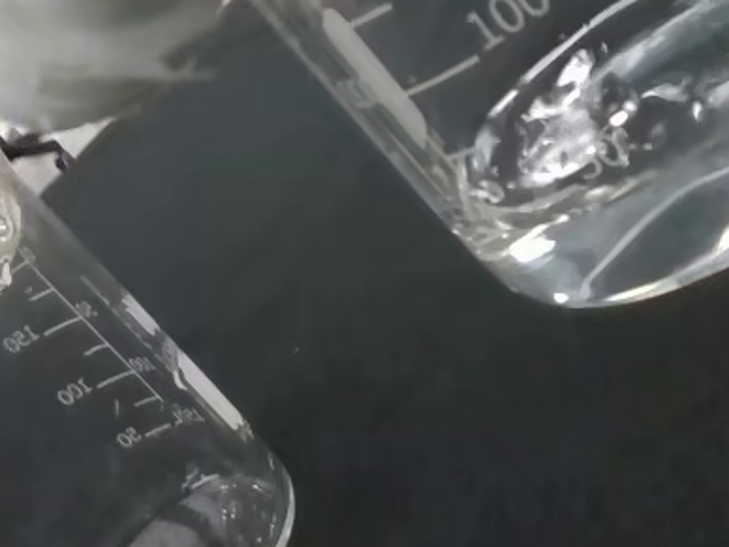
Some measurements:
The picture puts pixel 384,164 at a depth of 36.9 cm.
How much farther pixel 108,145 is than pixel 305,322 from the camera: 27.1 cm.
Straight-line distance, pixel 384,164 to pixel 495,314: 11.7 cm.
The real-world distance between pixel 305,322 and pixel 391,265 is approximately 2.8 cm.
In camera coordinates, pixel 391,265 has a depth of 31.1 cm.
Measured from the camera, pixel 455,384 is 25.0 cm away.
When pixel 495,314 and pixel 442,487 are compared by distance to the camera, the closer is pixel 442,487.
